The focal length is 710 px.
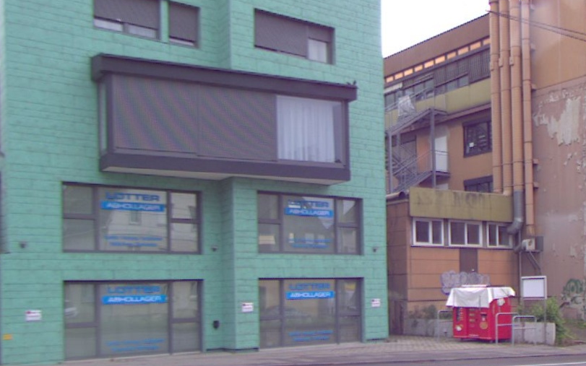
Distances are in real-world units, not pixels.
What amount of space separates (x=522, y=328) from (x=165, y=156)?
44.3ft

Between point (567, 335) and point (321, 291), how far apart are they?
9228 mm

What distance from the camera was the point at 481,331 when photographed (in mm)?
24914

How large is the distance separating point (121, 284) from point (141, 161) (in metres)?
3.93

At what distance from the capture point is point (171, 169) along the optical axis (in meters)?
25.3

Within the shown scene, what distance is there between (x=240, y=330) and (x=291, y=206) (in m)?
4.75

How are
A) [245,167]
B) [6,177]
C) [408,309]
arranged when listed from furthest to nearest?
1. [408,309]
2. [245,167]
3. [6,177]

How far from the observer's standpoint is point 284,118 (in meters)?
25.6

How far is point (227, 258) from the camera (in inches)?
982

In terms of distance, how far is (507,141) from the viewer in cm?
3537

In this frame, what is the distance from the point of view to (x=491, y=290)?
82.0 feet

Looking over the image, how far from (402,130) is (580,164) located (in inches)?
538

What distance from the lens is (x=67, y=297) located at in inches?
935

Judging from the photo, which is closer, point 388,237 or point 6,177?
point 6,177

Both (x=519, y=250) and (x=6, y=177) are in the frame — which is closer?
(x=6, y=177)

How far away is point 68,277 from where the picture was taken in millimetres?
23746

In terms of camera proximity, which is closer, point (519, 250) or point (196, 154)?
point (196, 154)

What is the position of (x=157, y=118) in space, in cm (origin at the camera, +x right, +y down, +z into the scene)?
(-410, -186, 2389)

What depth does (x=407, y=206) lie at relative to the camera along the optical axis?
31.4m

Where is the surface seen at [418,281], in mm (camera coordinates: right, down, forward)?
(5645, 4258, 31656)

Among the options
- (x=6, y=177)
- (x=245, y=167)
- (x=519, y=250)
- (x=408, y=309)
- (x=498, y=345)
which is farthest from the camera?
(x=519, y=250)

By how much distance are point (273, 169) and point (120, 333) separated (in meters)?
7.22

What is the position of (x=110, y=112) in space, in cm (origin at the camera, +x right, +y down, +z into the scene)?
(-537, -194, 2344)
